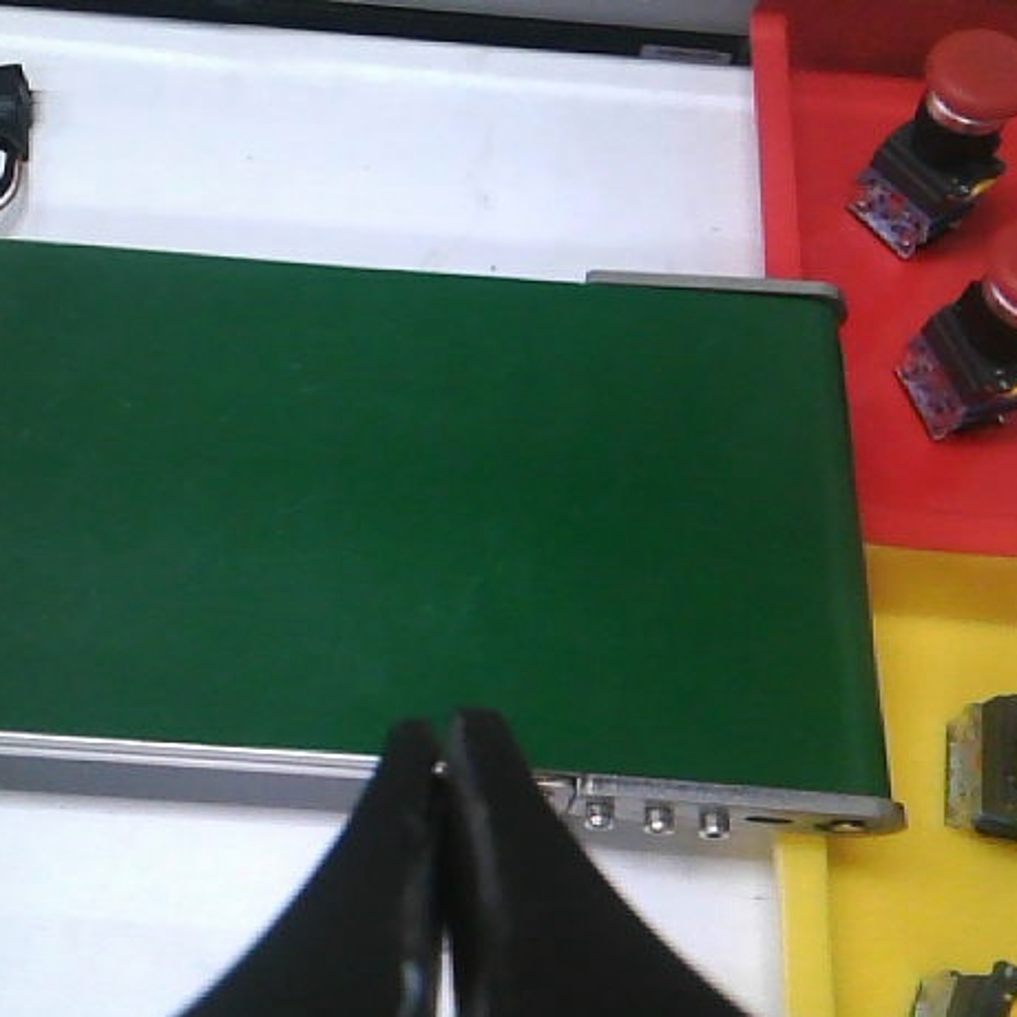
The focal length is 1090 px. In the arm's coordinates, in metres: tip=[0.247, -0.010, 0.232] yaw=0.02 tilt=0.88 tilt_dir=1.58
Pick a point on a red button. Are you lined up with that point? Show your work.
Red button: pixel (987, 76)
Where the gripper would land if lowered straight down: (468, 977)
Error right in the picture ≈ 0.177 m
Error up in the picture ≈ 0.267 m
Picture right, in the arm's axes = (cos(yaw), sin(yaw)) = (cos(0.02), sin(0.02)) = (1.000, 0.020)
Picture up, in the arm's axes = (-sin(yaw), cos(yaw)) = (-0.020, 1.000)
Move = error right * picture right + error up * picture up = 0.177 * (1.000, 0.020) + 0.267 * (-0.020, 1.000) = (0.172, 0.271) m
Goal = tip + move = (0.247, -0.010) + (0.172, 0.271) = (0.419, 0.261) m
Length of the move = sqrt(0.172^2 + 0.271^2) = 0.321 m
Lined up (within 0.02 m)? 0.321 >= 0.02, so no
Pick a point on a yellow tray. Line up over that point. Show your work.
Yellow tray: pixel (931, 896)
Where the gripper would land if lowered straight down: (468, 977)
Error right in the picture ≈ 0.136 m
Error up in the picture ≈ 0.027 m
Picture right, in the arm's axes = (cos(yaw), sin(yaw)) = (cos(0.02), sin(0.02)) = (1.000, 0.020)
Picture up, in the arm's axes = (-sin(yaw), cos(yaw)) = (-0.020, 1.000)
Move = error right * picture right + error up * picture up = 0.136 * (1.000, 0.020) + 0.027 * (-0.020, 1.000) = (0.135, 0.030) m
Goal = tip + move = (0.247, -0.010) + (0.135, 0.030) = (0.382, 0.020) m
Length of the move = sqrt(0.135^2 + 0.030^2) = 0.138 m
Already lined up (within 0.02 m)? 0.138 >= 0.02, so no
